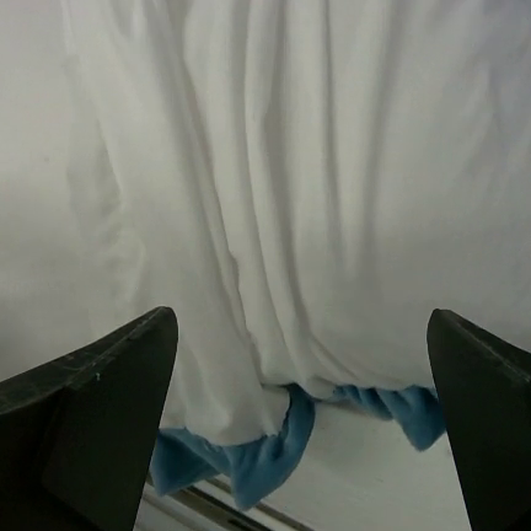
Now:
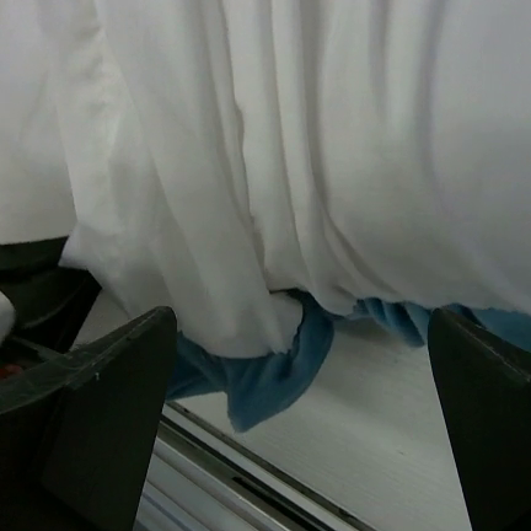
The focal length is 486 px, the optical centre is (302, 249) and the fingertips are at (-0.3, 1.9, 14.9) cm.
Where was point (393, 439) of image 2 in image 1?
[377, 489]
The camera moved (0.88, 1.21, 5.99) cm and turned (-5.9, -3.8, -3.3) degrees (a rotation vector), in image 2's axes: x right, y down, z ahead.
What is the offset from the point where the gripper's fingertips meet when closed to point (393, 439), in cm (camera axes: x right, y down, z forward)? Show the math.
Match in image 1: (377, 489)
Lens distortion: small
Corrected for the turn = (377, 489) rotated by (5.9, 3.8, 3.3) degrees = (394, 436)
Disparity in y = 436 - 439 = -3 px, too small to triangulate
Estimated depth ≈ 30.3 cm
Right of the camera ≈ 5.8 cm
Down from the camera ≈ 12.0 cm
Offset = (right, down, depth) - fingertips = (5.8, 12.0, 30.3) - (-0.3, 1.9, 14.9) = (6.1, 10.1, 15.4) cm
Between the fingers? no
